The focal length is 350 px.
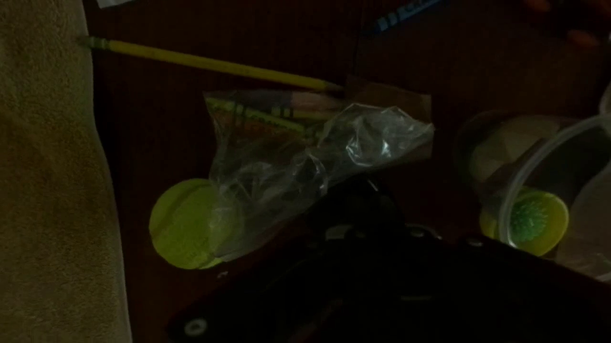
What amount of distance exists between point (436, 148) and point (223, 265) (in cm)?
20.2

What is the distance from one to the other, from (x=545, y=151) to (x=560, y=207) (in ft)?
0.425

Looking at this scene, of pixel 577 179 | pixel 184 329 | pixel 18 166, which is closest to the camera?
pixel 184 329

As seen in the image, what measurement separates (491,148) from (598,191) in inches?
4.36

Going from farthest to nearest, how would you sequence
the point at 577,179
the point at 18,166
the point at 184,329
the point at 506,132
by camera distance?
the point at 577,179 → the point at 18,166 → the point at 506,132 → the point at 184,329

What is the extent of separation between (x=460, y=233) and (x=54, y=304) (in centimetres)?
35.3

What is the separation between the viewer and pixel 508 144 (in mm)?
228

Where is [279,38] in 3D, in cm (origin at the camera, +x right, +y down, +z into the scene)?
(-1.9, -9.2, 23.6)

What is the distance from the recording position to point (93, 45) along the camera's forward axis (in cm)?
22.8

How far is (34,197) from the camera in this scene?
0.852 feet

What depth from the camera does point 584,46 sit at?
0.787 ft

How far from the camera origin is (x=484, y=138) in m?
0.243

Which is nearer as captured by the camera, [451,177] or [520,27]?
[520,27]

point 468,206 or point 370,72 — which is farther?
point 468,206

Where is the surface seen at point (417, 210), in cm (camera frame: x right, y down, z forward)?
(9.2, 3.1, 29.2)

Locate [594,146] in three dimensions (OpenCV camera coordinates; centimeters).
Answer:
(21.5, -2.1, 26.4)

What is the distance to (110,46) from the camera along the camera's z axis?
23.1 cm

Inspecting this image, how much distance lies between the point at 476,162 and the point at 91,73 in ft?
0.887

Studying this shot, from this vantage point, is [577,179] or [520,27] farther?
[577,179]

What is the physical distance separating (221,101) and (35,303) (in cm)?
24.0

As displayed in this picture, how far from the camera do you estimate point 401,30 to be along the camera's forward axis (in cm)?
23.7

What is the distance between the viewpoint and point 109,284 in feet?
0.984

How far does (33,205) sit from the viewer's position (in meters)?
0.262
